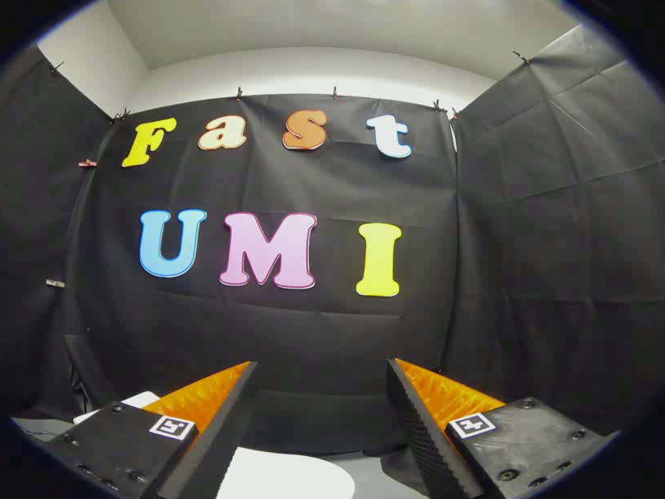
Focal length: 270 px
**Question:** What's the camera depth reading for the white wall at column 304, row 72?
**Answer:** around 49.6 inches

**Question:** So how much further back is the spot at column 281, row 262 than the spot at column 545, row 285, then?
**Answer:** around 14.8 inches

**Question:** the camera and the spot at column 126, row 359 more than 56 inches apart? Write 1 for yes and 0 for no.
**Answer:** 0

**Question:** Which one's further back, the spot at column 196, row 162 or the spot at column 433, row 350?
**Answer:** the spot at column 196, row 162

